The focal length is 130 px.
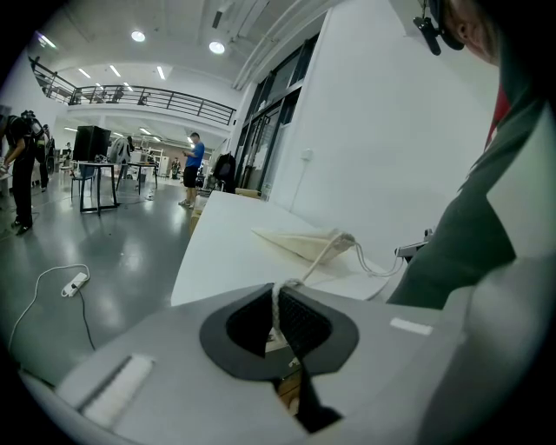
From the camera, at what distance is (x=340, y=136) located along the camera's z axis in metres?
0.811

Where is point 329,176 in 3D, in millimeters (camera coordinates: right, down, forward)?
(386, -305, 864)

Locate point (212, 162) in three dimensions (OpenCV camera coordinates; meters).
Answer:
(-2.893, -2.668, 5.543)

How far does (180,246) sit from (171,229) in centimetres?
48.5

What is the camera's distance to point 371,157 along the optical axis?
628 mm

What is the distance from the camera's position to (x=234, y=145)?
175.64 inches

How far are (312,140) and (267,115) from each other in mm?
2389

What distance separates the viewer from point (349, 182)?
0.739m

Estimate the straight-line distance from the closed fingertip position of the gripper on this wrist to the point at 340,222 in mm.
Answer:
764

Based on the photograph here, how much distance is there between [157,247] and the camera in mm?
1311

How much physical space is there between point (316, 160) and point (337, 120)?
14.70 inches

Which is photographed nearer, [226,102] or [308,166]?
[308,166]

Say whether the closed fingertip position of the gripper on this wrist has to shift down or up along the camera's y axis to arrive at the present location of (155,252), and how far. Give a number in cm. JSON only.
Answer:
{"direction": "down", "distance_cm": 34.0}

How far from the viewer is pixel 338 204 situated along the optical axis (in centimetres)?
79.0

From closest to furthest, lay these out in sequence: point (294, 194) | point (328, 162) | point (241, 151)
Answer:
point (328, 162), point (294, 194), point (241, 151)

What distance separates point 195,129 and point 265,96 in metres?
3.403

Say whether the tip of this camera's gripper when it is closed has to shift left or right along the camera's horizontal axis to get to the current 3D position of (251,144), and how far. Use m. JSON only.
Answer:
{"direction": "left", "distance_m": 0.616}

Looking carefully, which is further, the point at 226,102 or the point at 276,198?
the point at 226,102

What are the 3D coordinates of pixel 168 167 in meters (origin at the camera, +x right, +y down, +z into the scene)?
(-5.974, -2.948, 6.013)

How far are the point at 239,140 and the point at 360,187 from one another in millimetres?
5046

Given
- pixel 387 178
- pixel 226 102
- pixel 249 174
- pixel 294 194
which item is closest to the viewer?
pixel 387 178

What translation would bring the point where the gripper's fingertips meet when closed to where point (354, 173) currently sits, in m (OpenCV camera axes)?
(0.481, -0.337, 0.609)

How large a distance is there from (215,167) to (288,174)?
10.272 feet

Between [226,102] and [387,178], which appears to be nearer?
[387,178]

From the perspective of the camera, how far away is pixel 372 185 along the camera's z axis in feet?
2.042

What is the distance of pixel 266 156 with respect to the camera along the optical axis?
230.2cm

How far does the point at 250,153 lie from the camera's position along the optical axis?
118.43 inches
